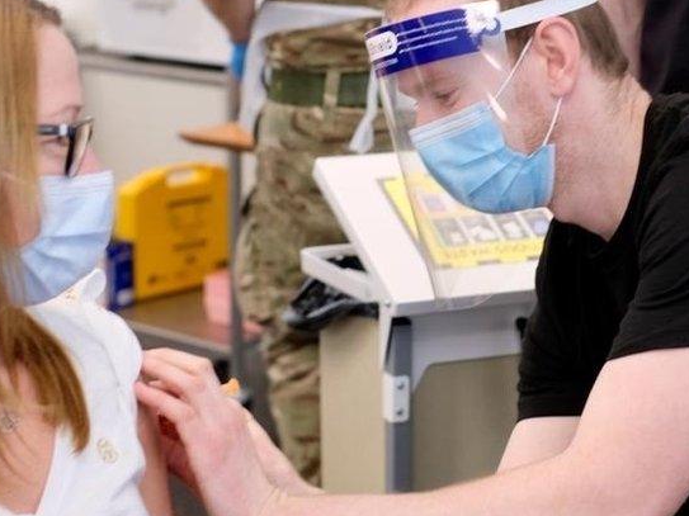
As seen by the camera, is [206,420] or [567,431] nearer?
[206,420]

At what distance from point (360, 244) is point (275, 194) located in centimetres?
78

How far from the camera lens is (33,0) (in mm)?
1359

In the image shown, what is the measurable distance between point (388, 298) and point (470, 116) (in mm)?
647

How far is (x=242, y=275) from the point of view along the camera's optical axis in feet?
10.1

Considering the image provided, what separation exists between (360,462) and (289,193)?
69cm

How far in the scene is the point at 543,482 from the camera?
132 centimetres

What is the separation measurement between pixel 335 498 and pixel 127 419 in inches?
8.4

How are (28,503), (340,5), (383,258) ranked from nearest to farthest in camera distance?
(28,503) < (383,258) < (340,5)

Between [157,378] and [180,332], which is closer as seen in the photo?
[157,378]

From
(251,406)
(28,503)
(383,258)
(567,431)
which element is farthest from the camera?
(251,406)

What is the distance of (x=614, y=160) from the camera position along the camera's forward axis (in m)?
1.47

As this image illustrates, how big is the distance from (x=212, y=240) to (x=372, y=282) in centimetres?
292

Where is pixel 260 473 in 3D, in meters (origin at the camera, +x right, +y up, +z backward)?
(-0.08, -0.20, -1.41)

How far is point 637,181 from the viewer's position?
4.76ft

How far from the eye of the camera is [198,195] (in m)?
4.92

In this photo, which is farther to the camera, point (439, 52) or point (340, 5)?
point (340, 5)

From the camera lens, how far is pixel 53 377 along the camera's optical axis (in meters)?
1.42

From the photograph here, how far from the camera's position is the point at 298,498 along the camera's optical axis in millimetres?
1401

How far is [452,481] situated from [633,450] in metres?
1.05

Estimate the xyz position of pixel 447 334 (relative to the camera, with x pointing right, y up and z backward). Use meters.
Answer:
(0.15, -0.11, -2.20)

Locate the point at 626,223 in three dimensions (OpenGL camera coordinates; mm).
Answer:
(279, 34, -1474)

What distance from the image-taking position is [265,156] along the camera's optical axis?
2961mm
